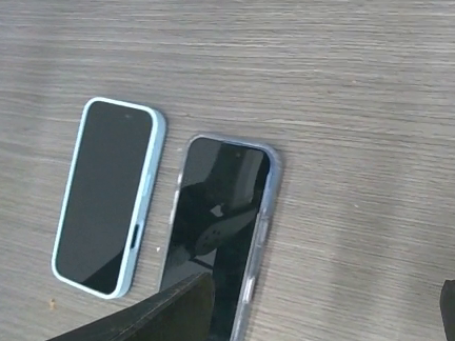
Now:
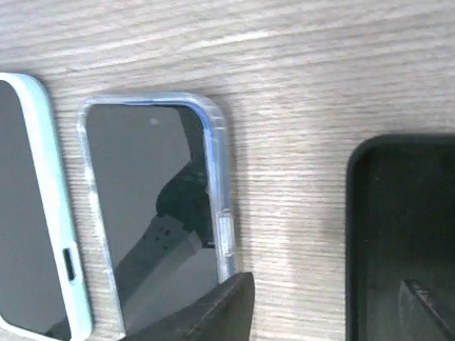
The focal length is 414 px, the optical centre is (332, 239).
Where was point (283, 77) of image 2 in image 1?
[324, 150]
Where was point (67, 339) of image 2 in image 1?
[109, 292]
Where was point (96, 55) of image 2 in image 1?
[209, 111]
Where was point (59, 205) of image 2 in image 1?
[145, 195]
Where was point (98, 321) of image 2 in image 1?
[134, 285]
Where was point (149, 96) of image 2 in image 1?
[239, 140]
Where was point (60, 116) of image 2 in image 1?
[168, 140]
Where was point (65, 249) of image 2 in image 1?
[136, 225]
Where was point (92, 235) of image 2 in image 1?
[158, 220]
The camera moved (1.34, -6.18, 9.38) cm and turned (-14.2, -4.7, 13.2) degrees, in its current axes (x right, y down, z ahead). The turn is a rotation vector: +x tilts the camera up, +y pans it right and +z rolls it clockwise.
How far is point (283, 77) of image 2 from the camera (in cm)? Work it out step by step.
In image 1: (324, 150)
Lens distortion: small
With the camera's turn undone = (324, 150) rotated by (14.2, 4.7, -13.2) degrees = (324, 36)
Parallax in x = 324 - 283 = 41 px
Pixels from centre = 324 - 332 = -8 px
Depth = (focal length * move right - pixels from centre * move ahead) / parallax = (414 * 1.34 - (-8) * 9.38) / 41 = (554.76 - (-75.04)) / 41 = 629.8 / 41 = 15.4 cm
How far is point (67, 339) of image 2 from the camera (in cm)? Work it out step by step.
In image 1: (109, 292)
Lens distortion: small
With the camera's turn undone = (109, 292) rotated by (14.2, 4.7, -13.2) degrees = (159, 233)
Parallax in y = 233 - 339 = -106 px
Pixels from centre = 233 - 239 = -6 px
Depth = (focal length * move down - pixels from centre * move ahead) / parallax = (414 * (-6.18) - (-6) * 9.38) / (-106) = (-2558.52 - (-56.28)) / (-106) = -2502.24 / (-106) = 23.6 cm
